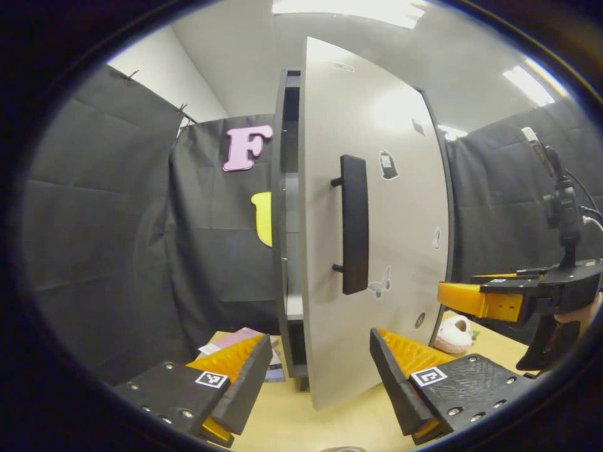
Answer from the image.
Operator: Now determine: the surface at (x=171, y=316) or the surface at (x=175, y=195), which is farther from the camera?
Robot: The surface at (x=175, y=195)
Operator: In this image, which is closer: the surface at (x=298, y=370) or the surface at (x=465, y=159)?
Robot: The surface at (x=298, y=370)
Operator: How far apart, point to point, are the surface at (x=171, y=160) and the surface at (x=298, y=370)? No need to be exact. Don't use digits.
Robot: Eight hundred twenty-three millimetres
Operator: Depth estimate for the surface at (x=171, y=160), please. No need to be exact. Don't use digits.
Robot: Six hundred fifteen millimetres
